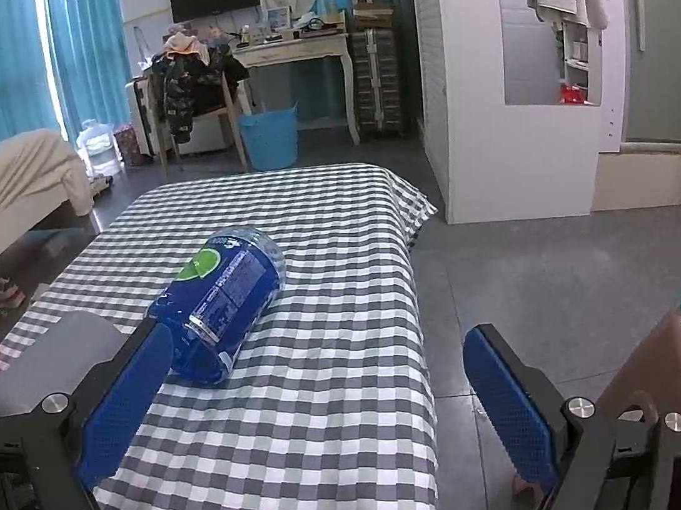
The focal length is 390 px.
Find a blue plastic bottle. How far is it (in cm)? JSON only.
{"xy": [217, 297], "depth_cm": 23.4}
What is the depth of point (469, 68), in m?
1.100
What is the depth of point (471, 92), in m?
1.135
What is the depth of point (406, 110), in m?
2.372
